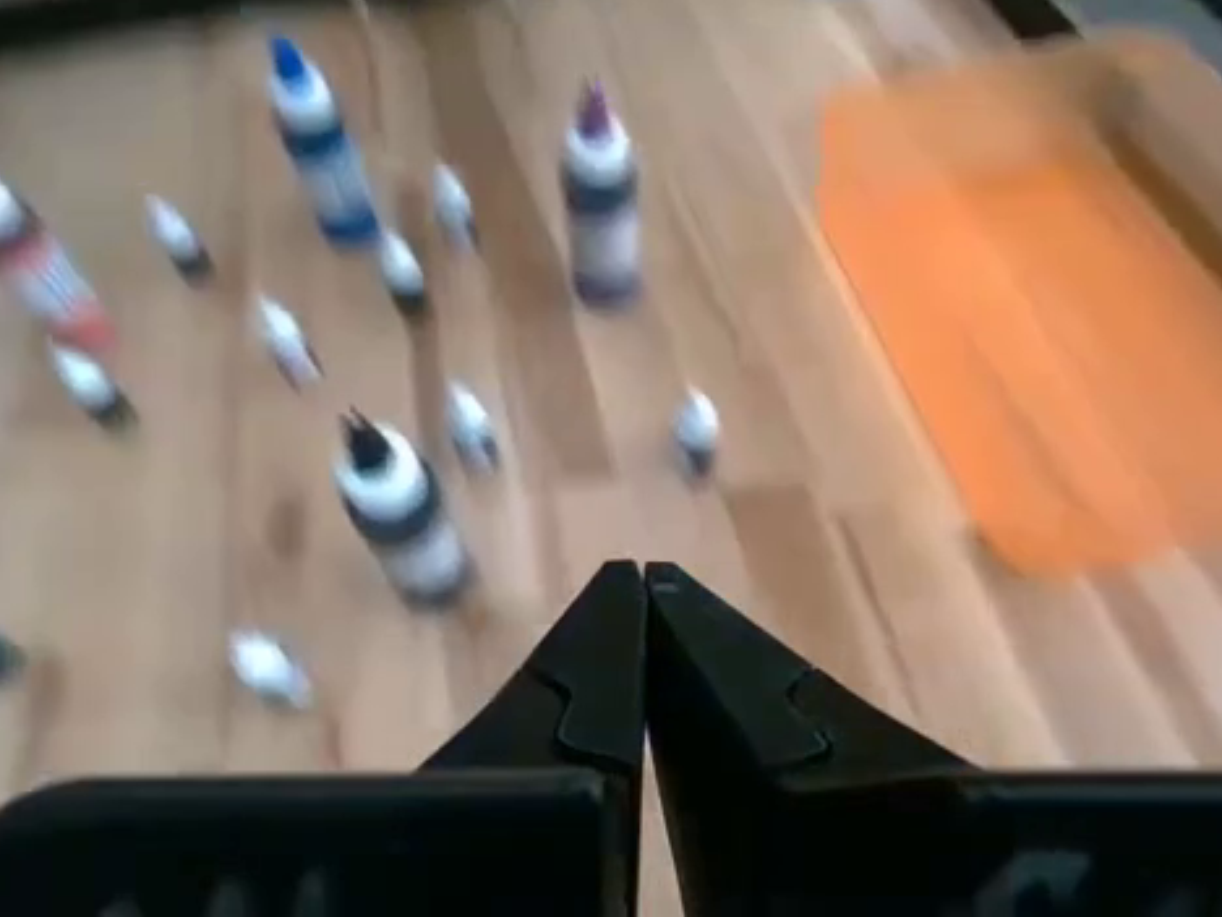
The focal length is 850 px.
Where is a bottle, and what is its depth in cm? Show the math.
Pixel: (325, 155)
Opposite edges: (273, 41), (363, 244)
Apparent size = √((363 − 273)² + (244 − 41)²) = 222 px
True size ≈ 11.3 cm
Depth = focal length × true size / apparent size = 850 × 11.3 / 222 = 43.3 cm
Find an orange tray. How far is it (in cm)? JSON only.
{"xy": [1113, 265], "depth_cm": 42.6}
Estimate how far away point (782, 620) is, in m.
0.35
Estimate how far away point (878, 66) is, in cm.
52.3
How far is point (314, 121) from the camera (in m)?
0.42
